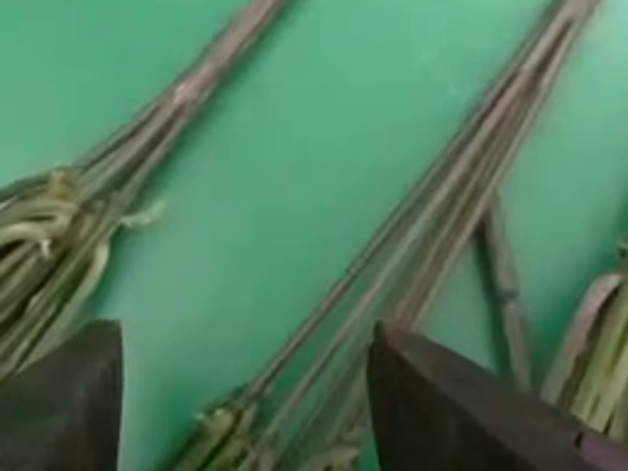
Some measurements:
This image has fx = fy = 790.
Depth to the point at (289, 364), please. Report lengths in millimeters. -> 126 millimeters.
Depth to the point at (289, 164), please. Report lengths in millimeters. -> 134 millimeters.
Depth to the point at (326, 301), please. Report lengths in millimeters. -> 129 millimeters.
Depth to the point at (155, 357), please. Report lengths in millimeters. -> 125 millimeters.
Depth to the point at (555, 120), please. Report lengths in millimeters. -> 141 millimeters.
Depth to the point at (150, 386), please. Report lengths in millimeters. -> 123 millimeters.
